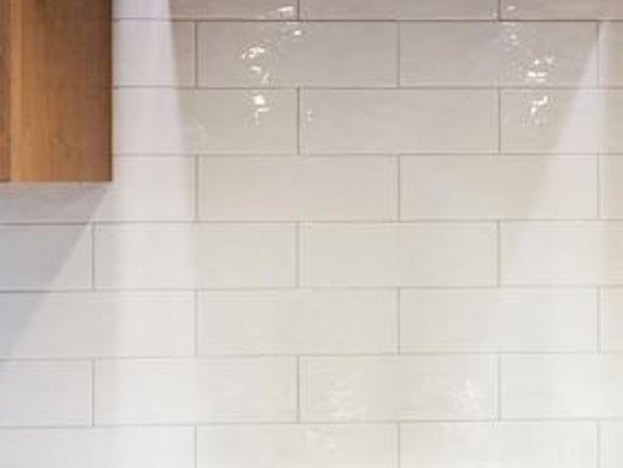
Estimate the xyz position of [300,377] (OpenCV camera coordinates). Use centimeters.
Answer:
(-1, 22, 134)

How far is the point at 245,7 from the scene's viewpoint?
51.5 inches

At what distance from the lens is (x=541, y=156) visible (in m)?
1.29

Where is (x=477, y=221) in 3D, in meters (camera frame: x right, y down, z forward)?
(0.25, -0.02, 1.30)

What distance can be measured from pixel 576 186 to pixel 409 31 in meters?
0.35

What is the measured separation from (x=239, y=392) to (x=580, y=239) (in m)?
0.57

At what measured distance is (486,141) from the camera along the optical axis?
1292 millimetres

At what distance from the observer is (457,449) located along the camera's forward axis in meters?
1.33

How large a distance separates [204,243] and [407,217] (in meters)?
0.31

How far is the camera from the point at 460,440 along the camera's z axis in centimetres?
133

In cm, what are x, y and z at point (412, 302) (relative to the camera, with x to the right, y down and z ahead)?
(15, 10, 132)

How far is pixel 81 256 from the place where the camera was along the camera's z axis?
53.1 inches

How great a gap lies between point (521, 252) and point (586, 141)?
0.65 ft

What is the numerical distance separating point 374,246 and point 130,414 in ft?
1.47

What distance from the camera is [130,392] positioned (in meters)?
1.36

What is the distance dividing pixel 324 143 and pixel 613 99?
445 mm

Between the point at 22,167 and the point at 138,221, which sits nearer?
the point at 22,167

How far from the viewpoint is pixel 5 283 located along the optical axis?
1.36 m

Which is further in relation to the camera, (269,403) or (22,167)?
(269,403)

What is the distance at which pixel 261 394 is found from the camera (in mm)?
1350
